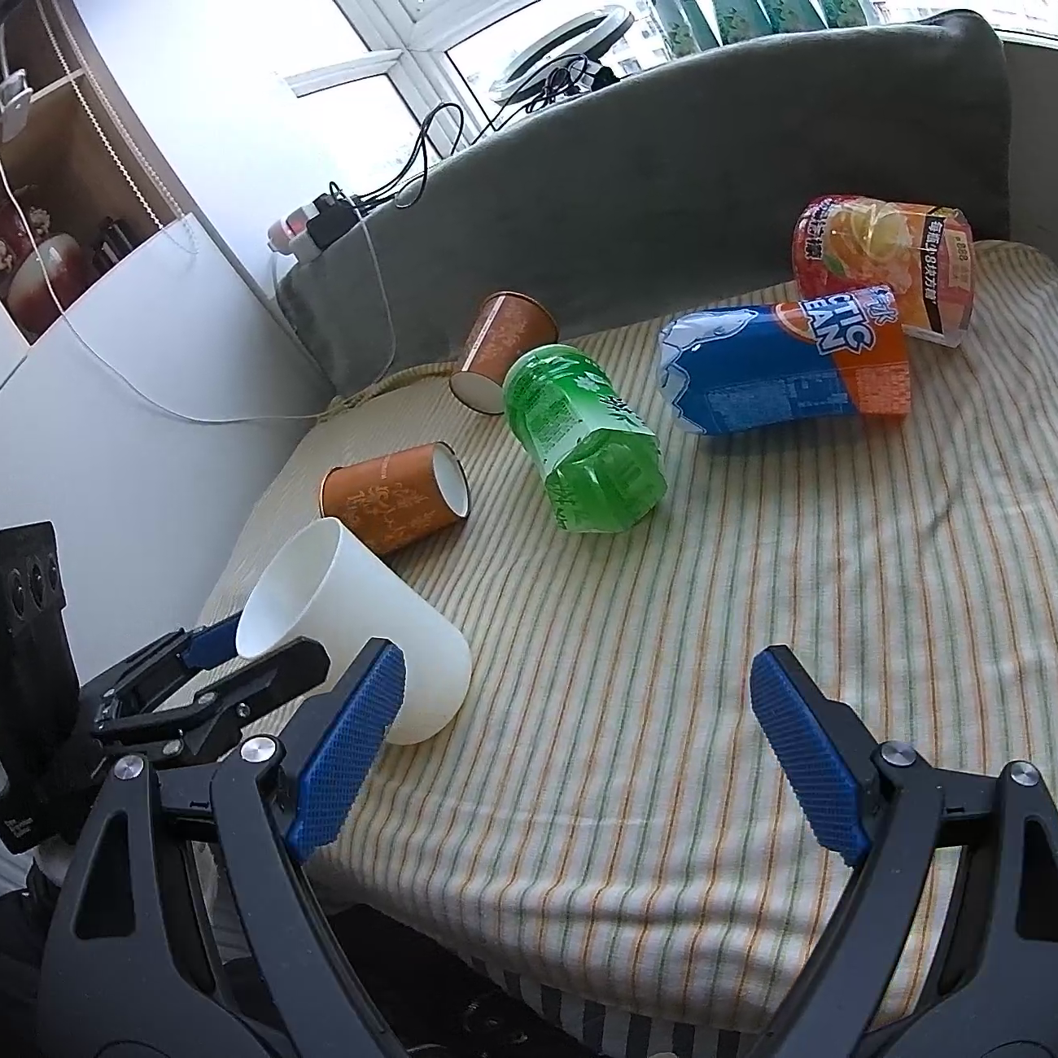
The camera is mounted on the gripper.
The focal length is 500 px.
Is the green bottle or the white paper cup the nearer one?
the white paper cup
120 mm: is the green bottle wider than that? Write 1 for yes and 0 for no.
0
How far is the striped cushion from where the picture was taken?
142 mm
